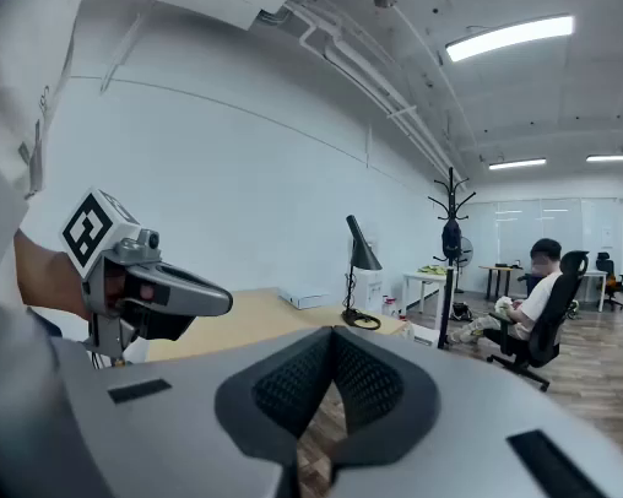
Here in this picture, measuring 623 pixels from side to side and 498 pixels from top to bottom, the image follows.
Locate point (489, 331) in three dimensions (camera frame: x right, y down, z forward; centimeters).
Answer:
(145.5, 72.9, 106.7)

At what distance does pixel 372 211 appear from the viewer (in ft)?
7.187

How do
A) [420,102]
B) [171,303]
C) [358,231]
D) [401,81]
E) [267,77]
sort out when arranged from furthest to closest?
[420,102]
[401,81]
[267,77]
[358,231]
[171,303]

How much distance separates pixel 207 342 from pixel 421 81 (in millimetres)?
3881

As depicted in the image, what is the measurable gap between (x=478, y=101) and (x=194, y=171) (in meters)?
4.235

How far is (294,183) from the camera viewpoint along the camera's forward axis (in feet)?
5.153

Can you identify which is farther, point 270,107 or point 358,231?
point 270,107

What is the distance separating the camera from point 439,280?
1.961m

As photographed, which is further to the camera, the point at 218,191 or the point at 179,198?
the point at 218,191

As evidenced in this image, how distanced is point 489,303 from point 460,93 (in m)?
4.093

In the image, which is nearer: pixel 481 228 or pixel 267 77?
pixel 267 77

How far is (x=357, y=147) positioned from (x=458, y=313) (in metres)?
2.958

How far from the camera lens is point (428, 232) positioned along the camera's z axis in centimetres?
334.1

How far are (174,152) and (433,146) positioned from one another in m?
3.413

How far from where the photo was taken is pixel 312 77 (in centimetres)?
156.5

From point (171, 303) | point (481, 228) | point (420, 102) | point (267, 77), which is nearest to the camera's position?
point (171, 303)

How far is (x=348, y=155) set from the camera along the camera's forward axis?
1.924m

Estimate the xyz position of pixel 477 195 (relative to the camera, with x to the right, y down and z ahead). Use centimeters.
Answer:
(438.2, -139.1, 365.0)

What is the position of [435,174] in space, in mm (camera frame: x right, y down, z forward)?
(2936, -1766, 3610)

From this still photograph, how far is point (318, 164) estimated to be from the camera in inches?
66.72

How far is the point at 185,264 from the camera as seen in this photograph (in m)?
1.135

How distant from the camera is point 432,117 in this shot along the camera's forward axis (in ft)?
7.747

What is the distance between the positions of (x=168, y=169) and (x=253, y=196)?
62.2 centimetres
